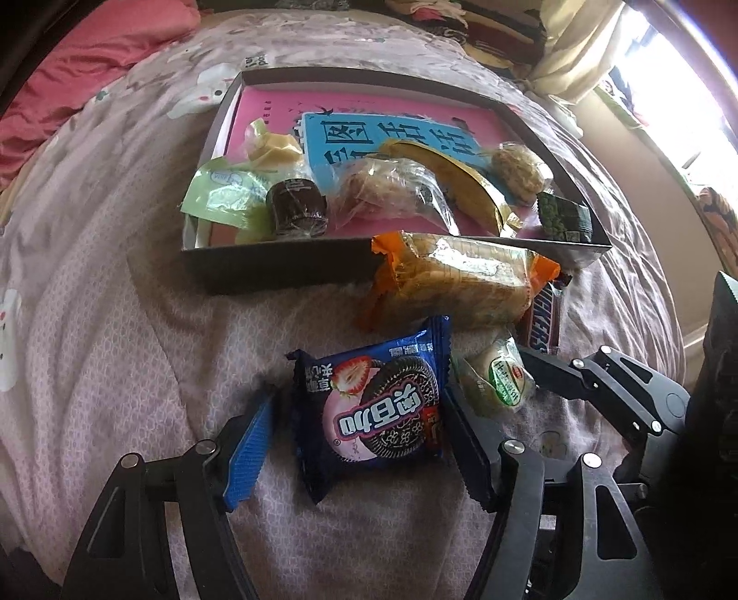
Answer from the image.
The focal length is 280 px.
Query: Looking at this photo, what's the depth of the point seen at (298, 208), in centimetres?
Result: 12 centimeters
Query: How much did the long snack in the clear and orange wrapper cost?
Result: The photo doesn't show what it cost, so I can't tell.
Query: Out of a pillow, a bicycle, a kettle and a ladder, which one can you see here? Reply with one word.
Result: Pillow
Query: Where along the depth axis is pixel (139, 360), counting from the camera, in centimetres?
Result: 10 centimeters
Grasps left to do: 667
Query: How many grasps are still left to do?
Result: 667 grasps
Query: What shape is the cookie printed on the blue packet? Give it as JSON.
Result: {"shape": "round"}
